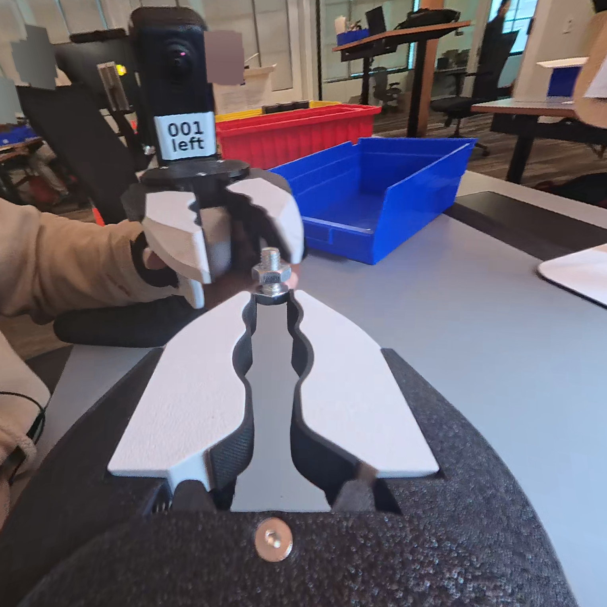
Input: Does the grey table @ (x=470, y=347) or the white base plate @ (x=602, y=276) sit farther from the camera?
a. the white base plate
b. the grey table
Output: a. the white base plate
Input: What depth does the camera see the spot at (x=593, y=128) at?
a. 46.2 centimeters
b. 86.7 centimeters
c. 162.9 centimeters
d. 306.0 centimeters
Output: c. 162.9 centimeters
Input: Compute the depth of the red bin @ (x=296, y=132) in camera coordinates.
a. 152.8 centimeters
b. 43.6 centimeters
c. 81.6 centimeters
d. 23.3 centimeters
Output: c. 81.6 centimeters
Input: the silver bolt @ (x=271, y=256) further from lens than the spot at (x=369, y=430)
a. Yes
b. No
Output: a. Yes
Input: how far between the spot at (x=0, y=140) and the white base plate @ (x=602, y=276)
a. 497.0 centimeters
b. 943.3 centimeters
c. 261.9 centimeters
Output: a. 497.0 centimeters
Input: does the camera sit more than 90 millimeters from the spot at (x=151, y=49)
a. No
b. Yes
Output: b. Yes
